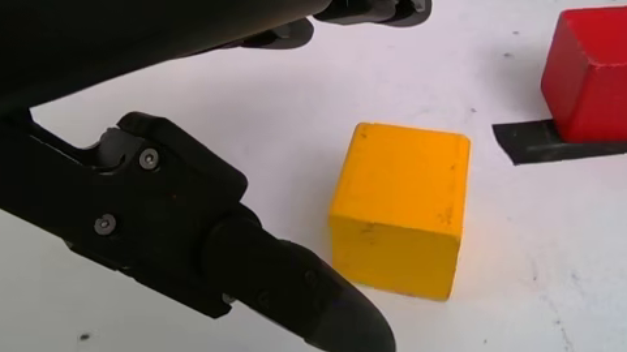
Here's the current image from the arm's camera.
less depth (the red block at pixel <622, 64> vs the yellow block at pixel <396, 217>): yellow block
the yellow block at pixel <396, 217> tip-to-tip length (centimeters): 6.6
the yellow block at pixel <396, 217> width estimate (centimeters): 4.7
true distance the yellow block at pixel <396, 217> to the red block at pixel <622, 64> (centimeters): 13.1
